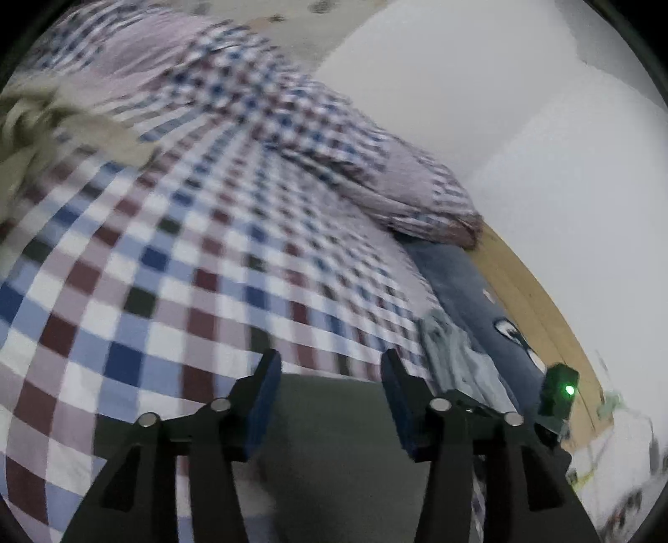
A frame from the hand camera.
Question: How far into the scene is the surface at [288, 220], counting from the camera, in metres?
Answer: 0.376 metres

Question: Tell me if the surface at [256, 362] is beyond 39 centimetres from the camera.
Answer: No

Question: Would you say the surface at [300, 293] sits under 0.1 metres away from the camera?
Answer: No

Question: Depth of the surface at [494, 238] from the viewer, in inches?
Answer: 41.2 inches

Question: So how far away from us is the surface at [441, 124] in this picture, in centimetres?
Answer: 103.9 centimetres

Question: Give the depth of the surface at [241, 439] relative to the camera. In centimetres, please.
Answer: 6.5 centimetres

